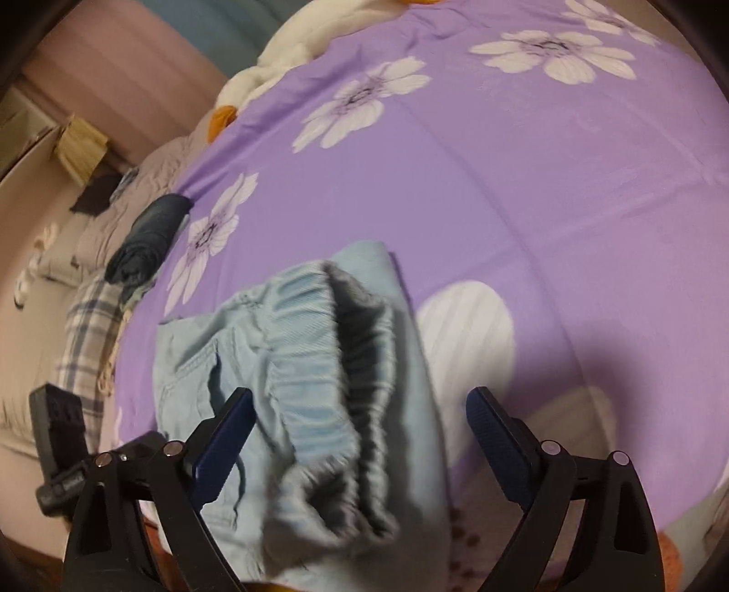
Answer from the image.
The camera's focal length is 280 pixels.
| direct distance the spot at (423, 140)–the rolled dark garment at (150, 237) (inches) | 21 |
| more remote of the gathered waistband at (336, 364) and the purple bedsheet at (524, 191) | purple bedsheet |
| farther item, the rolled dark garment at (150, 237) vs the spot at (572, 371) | rolled dark garment at (150, 237) |
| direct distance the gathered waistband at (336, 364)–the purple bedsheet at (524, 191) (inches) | 5 |
